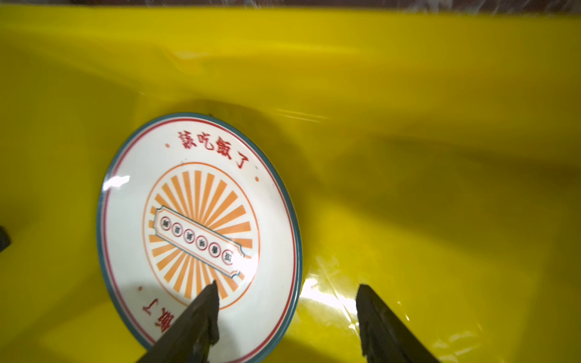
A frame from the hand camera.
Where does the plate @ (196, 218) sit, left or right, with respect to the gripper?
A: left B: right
A
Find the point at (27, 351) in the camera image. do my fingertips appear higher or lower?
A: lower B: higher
B
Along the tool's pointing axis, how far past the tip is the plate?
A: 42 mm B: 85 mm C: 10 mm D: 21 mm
B
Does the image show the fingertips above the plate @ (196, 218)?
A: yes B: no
B
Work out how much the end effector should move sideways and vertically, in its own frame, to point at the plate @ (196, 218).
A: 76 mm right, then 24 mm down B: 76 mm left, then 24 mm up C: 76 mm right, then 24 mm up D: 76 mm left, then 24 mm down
D
